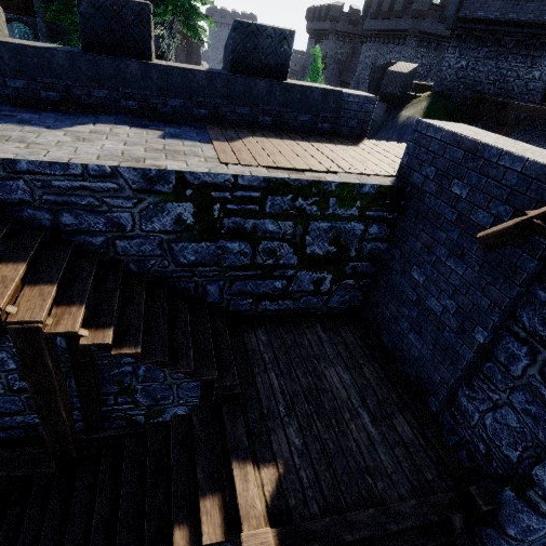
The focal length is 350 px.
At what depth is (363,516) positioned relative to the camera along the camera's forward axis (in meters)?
4.15

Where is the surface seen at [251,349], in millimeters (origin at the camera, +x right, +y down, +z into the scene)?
(-398, 1369, 6137)

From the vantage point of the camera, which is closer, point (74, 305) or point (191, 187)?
point (74, 305)

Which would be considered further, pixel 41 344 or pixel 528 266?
pixel 528 266

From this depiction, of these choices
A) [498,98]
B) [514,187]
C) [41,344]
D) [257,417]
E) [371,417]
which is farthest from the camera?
[498,98]

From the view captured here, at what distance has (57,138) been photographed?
5.30 m

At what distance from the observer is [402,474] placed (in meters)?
4.73

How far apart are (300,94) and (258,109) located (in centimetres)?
101

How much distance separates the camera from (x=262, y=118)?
8151 mm

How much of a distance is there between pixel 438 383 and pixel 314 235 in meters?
3.08

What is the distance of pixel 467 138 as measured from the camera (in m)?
4.97

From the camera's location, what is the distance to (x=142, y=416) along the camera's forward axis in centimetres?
774

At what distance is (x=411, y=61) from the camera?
35364 millimetres

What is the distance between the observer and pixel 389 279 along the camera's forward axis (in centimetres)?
662

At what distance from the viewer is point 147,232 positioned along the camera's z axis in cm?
530

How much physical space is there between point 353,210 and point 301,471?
410 centimetres

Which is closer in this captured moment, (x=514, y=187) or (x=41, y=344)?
(x=41, y=344)

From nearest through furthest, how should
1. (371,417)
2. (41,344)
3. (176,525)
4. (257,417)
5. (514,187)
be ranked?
(41,344) → (176,525) → (514,187) → (257,417) → (371,417)

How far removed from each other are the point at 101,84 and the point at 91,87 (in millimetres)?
201

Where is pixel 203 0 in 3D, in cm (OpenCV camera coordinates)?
(-448, -1746, 2214)

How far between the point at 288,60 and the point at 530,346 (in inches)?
285

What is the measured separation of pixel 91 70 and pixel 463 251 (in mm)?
7534

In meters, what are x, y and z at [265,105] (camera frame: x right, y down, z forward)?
(-0.19, -3.86, 8.00)
